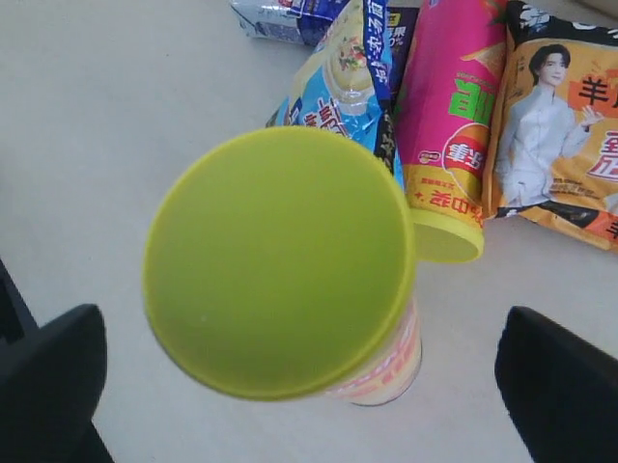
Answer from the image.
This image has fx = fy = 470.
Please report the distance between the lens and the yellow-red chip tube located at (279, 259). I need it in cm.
11.4 centimeters

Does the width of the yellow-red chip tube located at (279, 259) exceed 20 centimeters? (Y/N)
N

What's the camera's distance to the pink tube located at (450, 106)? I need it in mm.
290 millimeters

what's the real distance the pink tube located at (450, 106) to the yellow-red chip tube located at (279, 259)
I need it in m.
0.213 meters

